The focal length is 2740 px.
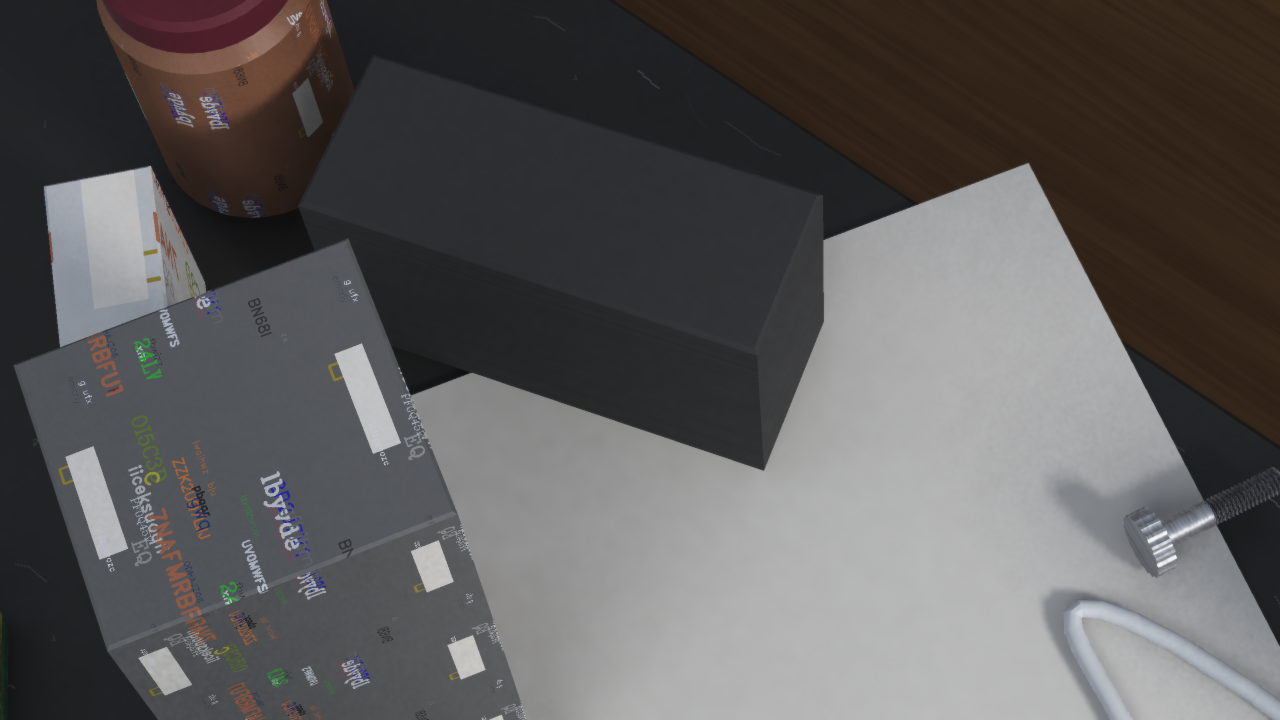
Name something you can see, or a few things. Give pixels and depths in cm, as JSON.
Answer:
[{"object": "block", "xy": [575, 258], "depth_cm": 73.4}, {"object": "box", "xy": [267, 509], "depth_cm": 57.1}]

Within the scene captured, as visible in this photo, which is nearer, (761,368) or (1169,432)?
(761,368)

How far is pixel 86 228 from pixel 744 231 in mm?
183

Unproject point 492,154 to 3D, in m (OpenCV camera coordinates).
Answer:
(-0.040, -0.056, 0.749)

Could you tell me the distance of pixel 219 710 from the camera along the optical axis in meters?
0.612

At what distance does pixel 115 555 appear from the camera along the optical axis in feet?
1.867

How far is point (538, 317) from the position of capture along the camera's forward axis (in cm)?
75.3

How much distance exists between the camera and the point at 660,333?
0.731 meters

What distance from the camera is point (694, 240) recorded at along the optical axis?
2.407 feet

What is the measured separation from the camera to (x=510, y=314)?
0.759 meters

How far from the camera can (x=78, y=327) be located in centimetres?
74.5

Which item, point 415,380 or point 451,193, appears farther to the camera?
point 415,380

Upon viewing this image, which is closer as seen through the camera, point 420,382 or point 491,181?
point 491,181

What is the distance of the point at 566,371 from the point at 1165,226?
785mm

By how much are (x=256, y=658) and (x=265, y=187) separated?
0.254m

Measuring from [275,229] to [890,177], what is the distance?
896 millimetres

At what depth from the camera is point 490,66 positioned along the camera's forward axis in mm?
858

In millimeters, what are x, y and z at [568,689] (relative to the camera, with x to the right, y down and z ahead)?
(-20, 92, 768)
